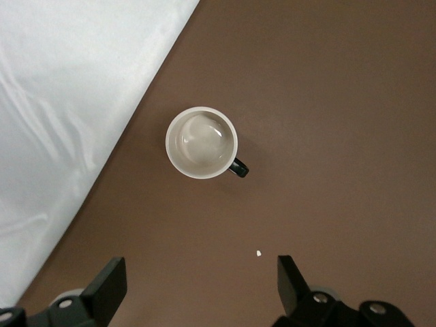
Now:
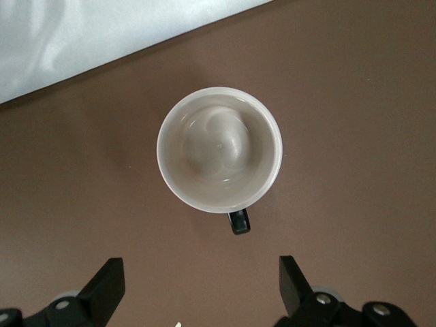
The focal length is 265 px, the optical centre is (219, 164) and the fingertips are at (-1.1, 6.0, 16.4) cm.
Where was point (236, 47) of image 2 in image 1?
[174, 82]
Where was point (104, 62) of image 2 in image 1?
[116, 142]
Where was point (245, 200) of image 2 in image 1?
[231, 156]
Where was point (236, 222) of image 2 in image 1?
[237, 170]
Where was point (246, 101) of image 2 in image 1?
[197, 110]
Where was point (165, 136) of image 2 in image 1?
[174, 156]
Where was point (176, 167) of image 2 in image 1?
[192, 167]
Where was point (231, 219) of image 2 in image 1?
[233, 170]
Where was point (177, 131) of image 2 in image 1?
[178, 149]
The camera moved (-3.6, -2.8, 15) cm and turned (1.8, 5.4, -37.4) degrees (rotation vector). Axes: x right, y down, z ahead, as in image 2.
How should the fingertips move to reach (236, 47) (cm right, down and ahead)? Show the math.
Same point in image 1: (174, 82)
Lens distortion: small
Without the rotation = (174, 82) rotated by (-1.8, -5.4, 37.4) degrees = (207, 71)
Disparity in x = 207 - 236 = -29 px
Pixels from centre = 207 - 219 = -12 px
Depth = (focal length * move right - pixels from centre * move ahead) / disparity = (265 * (-3.6) - (-12) * 15) / (-29) = (-954 - (-180)) / (-29) = -774 / (-29) = 26.7 cm
Right of the camera = (x - centre x) * depth / focal length = (236 - 219) * 26.7 / 265 = 1.7 cm
Down from the camera = (y - centre y) * depth / focal length = (47 - 164) * 26.7 / 265 = -11.8 cm
From the fingertips = (right, down, depth) - fingertips = (1.7, -11.8, 26.7) - (-1.1, 6.0, 16.4) = (2.8, -17.8, 10.3) cm
Would the fingertips close on that exact spot? no
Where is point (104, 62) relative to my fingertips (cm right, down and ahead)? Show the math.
Same point in image 1: (116, 142)
Lens distortion: small
Without the rotation = (116, 142) rotated by (-1.8, -5.4, 37.4) degrees = (122, 81)
Disparity in y = 81 - 62 = 19 px
Pixels from centre = 81 - 164 = -83 px
Depth = (focal length * move down - pixels from centre * move ahead) / disparity = (265 * (-2.8) - (-83) * 15) / 19 = (-742 - (-1245)) / 19 = 503 / 19 = 26.5 cm
Right of the camera: about -11.6 cm
Down from the camera: about -10.3 cm
From the fingertips = (right, down, depth) - fingertips = (-11.6, -10.3, 26.5) - (-1.1, 6.0, 16.4) = (-10.5, -16.3, 10.1) cm
Would the fingertips close on that exact spot? no
